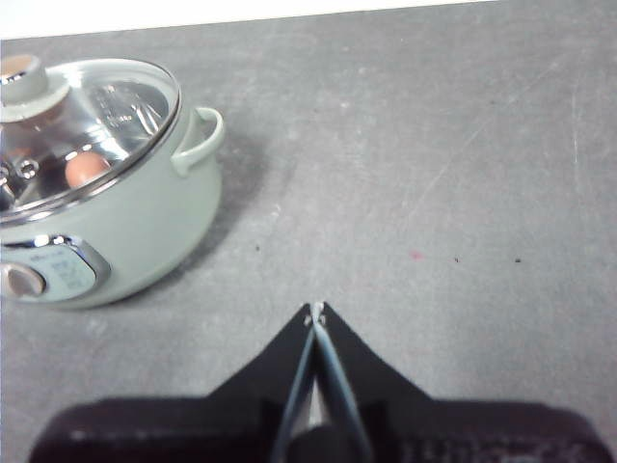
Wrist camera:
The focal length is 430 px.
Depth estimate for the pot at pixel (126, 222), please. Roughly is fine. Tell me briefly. Looks like 35 centimeters.
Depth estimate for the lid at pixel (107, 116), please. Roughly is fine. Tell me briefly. Looks like 48 centimeters.
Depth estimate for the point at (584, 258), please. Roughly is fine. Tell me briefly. Looks like 38 centimeters.
